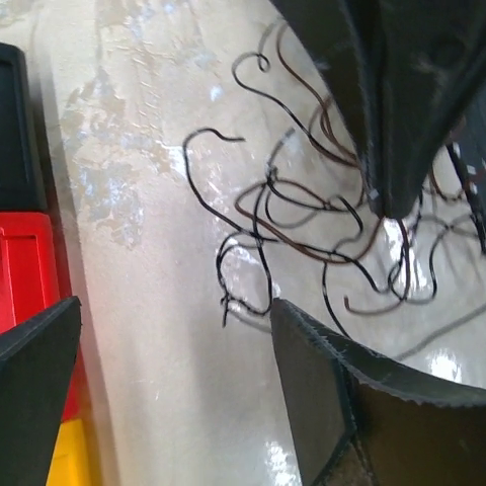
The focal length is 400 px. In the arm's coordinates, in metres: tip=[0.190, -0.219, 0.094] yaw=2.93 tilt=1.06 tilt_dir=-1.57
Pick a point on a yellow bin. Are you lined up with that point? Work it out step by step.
Yellow bin: pixel (70, 463)
Where the gripper would land if lowered vertically: (231, 314)
Error right in the picture ~ -0.080 m
Error up in the picture ~ -0.077 m
Picture right, in the arm's axes = (cos(yaw), sin(yaw)) = (cos(2.93), sin(2.93)) = (-0.978, 0.210)
Picture up, in the arm's axes = (-sin(yaw), cos(yaw)) = (-0.210, -0.978)
Move = error right * picture right + error up * picture up = -0.080 * (-0.978, 0.210) + (-0.077) * (-0.210, -0.978) = (0.094, 0.059) m
Target = tip + move = (0.190, -0.219) + (0.094, 0.059) = (0.284, -0.160) m
Length of the move = sqrt(0.094**2 + 0.059**2) = 0.111 m
Lined up (within 0.02 m)? 0.111 >= 0.02, so no
